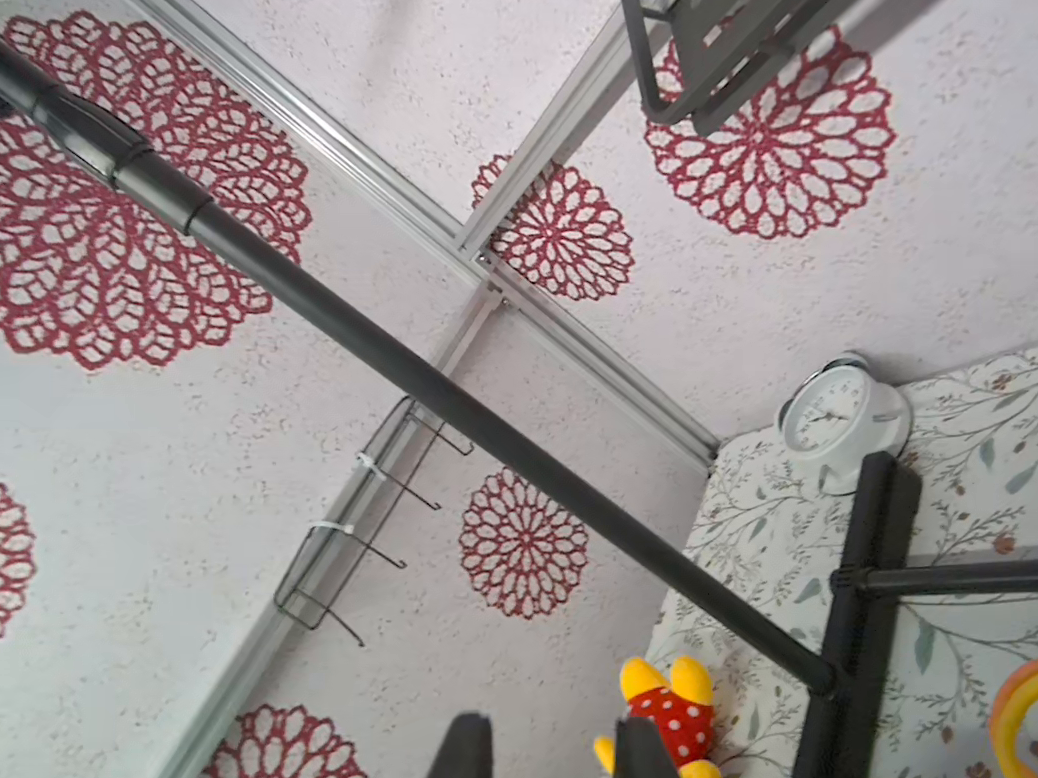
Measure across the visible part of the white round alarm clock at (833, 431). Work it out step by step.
True size ~ 10.9 cm
Endpoints: (794, 464), (889, 386)
Size in the image = sqrt((889 - 794)**2 + (464 - 386)**2) = 123 px
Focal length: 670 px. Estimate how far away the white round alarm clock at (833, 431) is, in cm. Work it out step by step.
Distance from the camera = focal length * true size / size in the image = 670 * 10.9 / 123 = 59.4 cm
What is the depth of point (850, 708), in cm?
47.4
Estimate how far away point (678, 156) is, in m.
0.622
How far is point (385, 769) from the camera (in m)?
0.681
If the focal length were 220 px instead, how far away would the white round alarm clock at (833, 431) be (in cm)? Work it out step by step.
Distance from the camera = focal length * true size / size in the image = 220 * 10.9 / 123 = 19.5 cm
